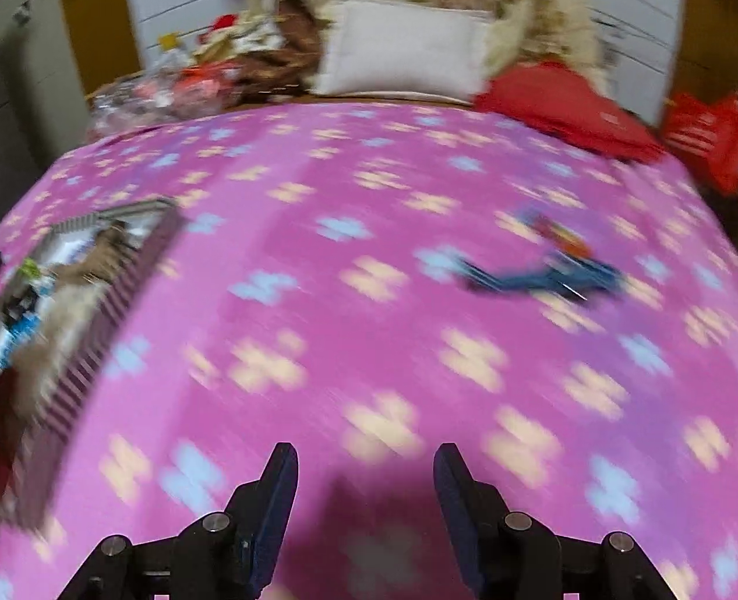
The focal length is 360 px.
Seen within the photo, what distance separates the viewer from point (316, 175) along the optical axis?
0.399 metres

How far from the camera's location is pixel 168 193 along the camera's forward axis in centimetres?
40.8

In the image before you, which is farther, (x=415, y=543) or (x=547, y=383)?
(x=547, y=383)

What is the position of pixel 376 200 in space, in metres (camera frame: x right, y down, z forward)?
(0.008, -0.101, 0.355)

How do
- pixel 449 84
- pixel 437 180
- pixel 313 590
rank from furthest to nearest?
pixel 449 84, pixel 437 180, pixel 313 590

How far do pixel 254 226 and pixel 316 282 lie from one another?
0.108 m

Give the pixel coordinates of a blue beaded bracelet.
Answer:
(543, 274)

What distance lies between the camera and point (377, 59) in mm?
741

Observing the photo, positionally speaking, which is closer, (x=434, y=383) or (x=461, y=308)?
(x=434, y=383)

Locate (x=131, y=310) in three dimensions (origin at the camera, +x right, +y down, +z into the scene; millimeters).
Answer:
(-204, 1, 262)

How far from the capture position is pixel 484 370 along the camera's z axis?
218 millimetres

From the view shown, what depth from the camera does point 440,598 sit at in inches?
4.95

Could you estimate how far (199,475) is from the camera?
17.1 centimetres

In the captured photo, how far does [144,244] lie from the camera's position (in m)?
0.273

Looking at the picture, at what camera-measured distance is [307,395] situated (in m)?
0.208

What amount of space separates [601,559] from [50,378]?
31.3 centimetres

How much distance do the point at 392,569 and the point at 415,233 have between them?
0.855 ft

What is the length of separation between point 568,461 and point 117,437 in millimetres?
289
